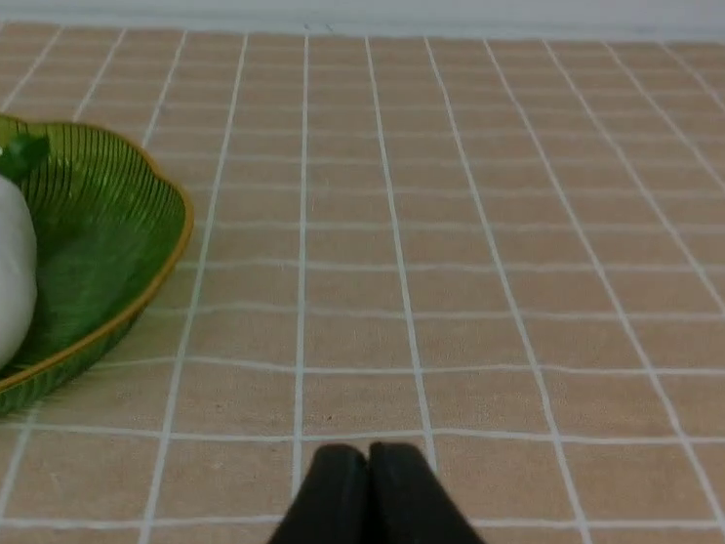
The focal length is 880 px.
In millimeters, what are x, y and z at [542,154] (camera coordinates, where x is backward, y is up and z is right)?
(-546, 72, 110)

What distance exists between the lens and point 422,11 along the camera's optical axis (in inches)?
29.33

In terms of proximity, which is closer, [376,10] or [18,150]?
[18,150]

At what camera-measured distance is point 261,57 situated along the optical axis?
0.68 meters

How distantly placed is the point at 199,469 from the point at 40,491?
53mm

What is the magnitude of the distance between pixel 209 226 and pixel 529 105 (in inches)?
10.47

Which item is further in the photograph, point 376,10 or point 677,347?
point 376,10

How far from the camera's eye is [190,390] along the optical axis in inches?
13.48

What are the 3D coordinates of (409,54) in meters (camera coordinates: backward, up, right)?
(-0.695, 0.170, 0.036)

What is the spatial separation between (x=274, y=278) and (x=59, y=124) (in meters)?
0.14

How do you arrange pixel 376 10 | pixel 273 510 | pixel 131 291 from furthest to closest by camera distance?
pixel 376 10
pixel 131 291
pixel 273 510

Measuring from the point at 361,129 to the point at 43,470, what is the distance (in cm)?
32.7

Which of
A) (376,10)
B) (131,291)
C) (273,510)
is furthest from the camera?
(376,10)

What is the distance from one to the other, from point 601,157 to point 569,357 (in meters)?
0.21

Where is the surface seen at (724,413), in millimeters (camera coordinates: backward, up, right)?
(-348, -55, 140)

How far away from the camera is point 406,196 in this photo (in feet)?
1.61

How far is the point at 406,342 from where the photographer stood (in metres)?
0.38

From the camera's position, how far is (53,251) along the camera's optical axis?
0.42 metres

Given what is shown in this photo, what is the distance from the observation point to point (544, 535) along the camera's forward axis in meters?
0.29

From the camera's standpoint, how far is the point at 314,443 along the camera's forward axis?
1.055 ft

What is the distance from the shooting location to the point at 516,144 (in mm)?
559

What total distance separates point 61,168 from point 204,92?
0.18 metres
